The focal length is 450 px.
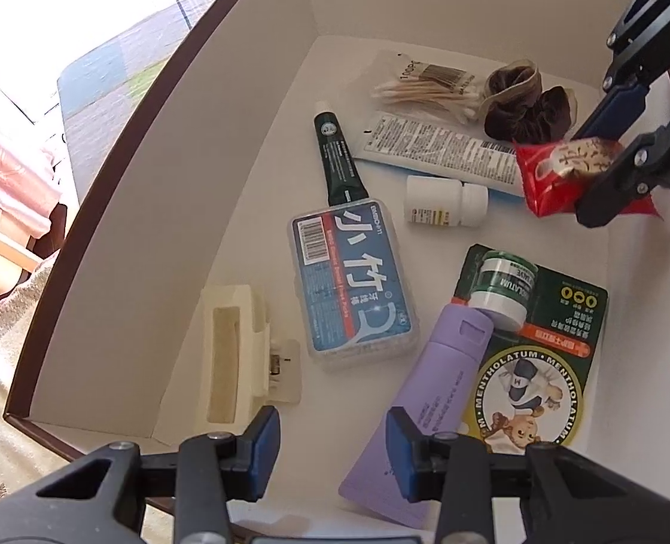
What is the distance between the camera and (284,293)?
0.259 meters

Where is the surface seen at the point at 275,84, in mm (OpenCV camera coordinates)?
(-42, -135, 299)

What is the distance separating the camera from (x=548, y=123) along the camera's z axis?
0.258m

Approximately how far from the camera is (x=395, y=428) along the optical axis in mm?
120

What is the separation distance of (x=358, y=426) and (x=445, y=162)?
0.538 ft

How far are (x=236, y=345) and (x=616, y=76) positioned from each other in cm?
23.1

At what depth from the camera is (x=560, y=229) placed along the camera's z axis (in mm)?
252

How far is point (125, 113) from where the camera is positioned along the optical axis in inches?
13.64

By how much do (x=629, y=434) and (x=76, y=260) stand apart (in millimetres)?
252

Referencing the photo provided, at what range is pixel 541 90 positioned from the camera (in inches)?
9.65

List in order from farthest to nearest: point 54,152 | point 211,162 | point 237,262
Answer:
point 54,152 > point 237,262 > point 211,162

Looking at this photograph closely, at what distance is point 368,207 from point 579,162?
11.4 cm

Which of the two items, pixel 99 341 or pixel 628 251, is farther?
pixel 628 251

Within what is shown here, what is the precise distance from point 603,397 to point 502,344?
6.6 centimetres

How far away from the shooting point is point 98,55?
0.396 metres

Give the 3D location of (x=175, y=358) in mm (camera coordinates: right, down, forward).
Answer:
(-93, 49, 244)

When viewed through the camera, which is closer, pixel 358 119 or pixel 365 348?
pixel 365 348

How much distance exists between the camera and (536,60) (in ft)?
0.967

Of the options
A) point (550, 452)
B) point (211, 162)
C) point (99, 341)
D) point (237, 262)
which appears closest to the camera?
point (550, 452)

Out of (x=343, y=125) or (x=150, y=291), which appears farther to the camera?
(x=343, y=125)

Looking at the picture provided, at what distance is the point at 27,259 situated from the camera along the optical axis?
1087 mm

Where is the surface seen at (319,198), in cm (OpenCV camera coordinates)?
(-1.0, -4.7, 28.1)

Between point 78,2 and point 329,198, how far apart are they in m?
1.630
